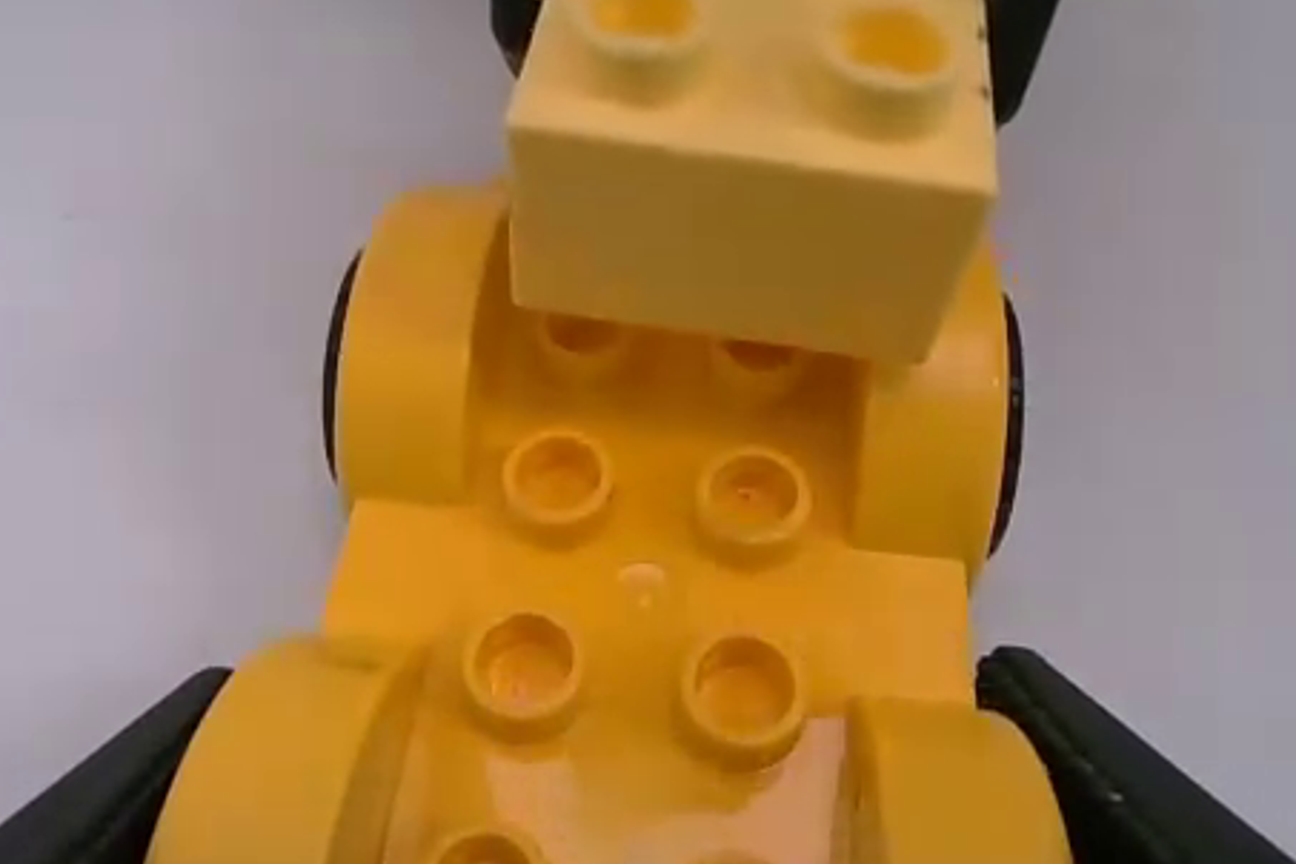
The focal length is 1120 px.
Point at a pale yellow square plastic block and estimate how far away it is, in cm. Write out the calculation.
Position in the image: (753, 135)
Edge pixels: (528, 61), (994, 134)
Span in pixels = sqrt((994 - 528)^2 + (134 - 61)^2) = 472 px
Real span ≈ 3.2 cm
Distance from the camera = focal length * real span / span in pixels = 1120 * 3.2 / 472 = 7.6 cm
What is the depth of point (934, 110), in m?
0.073
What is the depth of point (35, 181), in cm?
14.8
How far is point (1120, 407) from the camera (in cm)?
12.5
